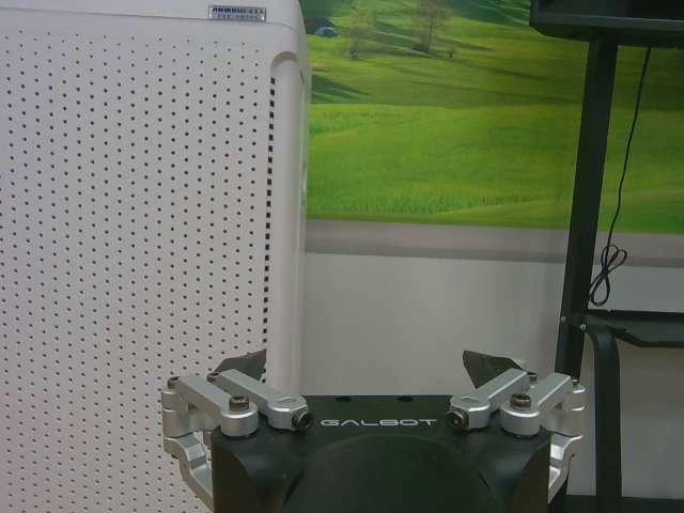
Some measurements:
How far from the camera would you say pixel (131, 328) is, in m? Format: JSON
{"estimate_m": 0.547}
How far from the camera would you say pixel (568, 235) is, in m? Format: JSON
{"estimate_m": 1.055}
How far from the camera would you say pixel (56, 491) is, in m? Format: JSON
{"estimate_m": 0.572}
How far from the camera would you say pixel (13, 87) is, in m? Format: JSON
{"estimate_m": 0.512}
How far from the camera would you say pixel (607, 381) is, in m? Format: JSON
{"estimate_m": 0.818}
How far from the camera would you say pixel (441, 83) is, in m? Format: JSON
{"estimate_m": 1.016}
